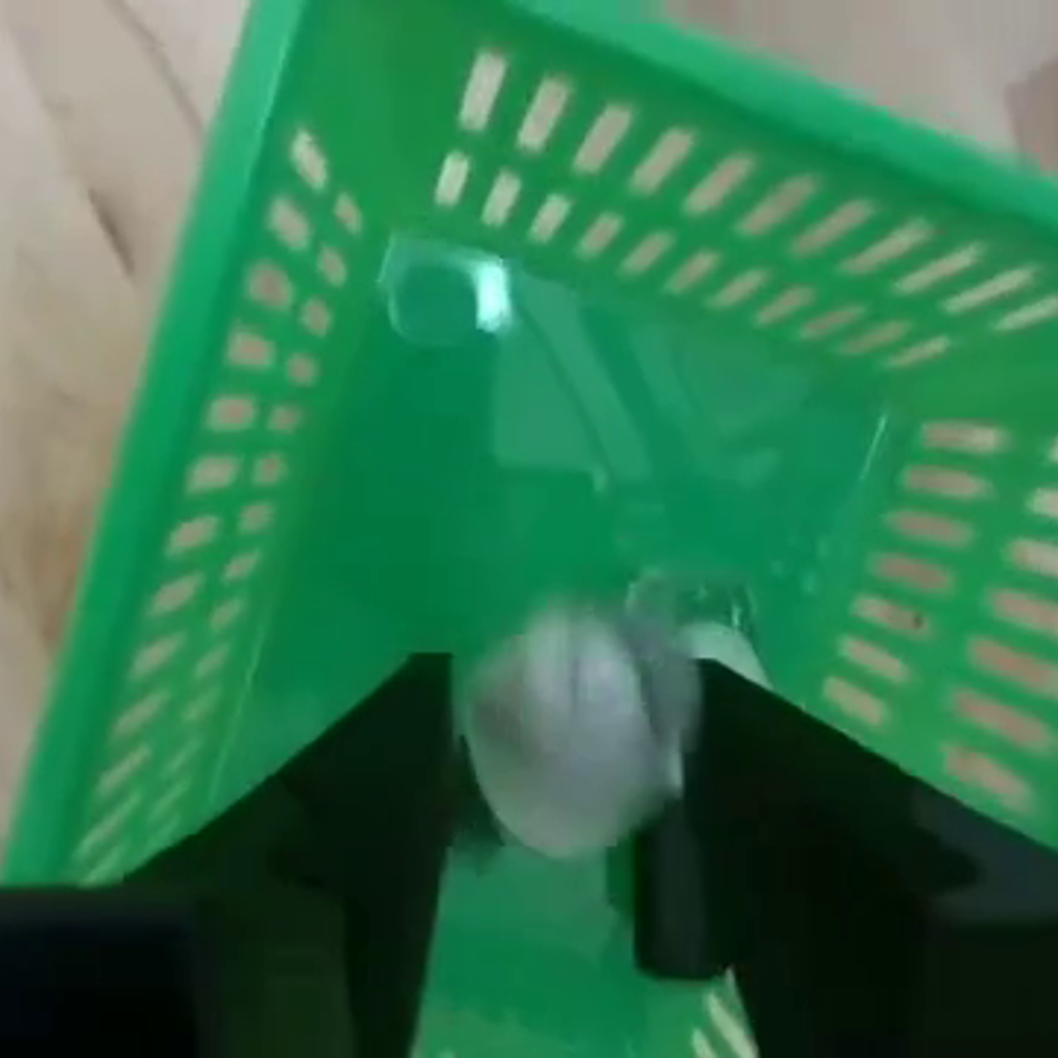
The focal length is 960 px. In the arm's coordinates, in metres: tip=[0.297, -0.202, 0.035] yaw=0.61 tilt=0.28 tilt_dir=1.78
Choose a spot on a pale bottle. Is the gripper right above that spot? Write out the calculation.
Pale bottle: at (565, 739)
Where the gripper would land: (568, 693)
Gap right in the image: about -0.003 m
Gap up in the image: about -0.001 m
Image right, in the arm's axes = (cos(yaw), sin(yaw)) = (cos(0.61), sin(0.61)) = (0.820, 0.573)
Image up, in the arm's axes = (-sin(yaw), cos(yaw)) = (-0.573, 0.820)
Move = gap right * image right + gap up * image up = -0.003 * (0.820, 0.573) + (-0.001) * (-0.573, 0.820) = (-0.002, -0.003) m
Goal = tip + move = (0.297, -0.202) + (-0.002, -0.003) = (0.295, -0.205) m
Length of the move = sqrt((-0.002)^2 + (-0.003)^2) = 0.004 m
Lined up (within 0.02 m)? 0.004 < 0.02, so yes
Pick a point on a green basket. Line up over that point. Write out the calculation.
Green basket: at (245, 501)
Where the gripper would land: (568, 693)
Gap right in the image: about -0.039 m
Gap up in the image: about 0.021 m
Image right, in the arm's axes = (cos(yaw), sin(yaw)) = (cos(0.61), sin(0.61)) = (0.820, 0.573)
Image up, in the arm's axes = (-sin(yaw), cos(yaw)) = (-0.573, 0.820)
Move = gap right * image right + gap up * image up = -0.039 * (0.820, 0.573) + 0.021 * (-0.573, 0.820) = (-0.044, -0.005) m
Goal = tip + move = (0.297, -0.202) + (-0.044, -0.005) = (0.253, -0.207) m
Length of the move = sqrt((-0.044)^2 + (-0.005)^2) = 0.044 m
Already lined up (within 0.02 m)? 0.044 >= 0.02, so no
